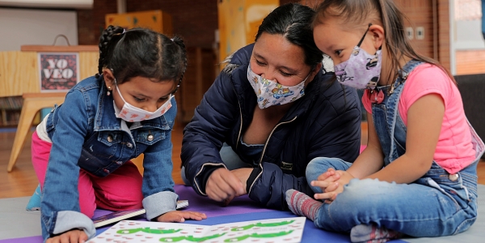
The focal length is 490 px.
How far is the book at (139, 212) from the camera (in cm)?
136.2
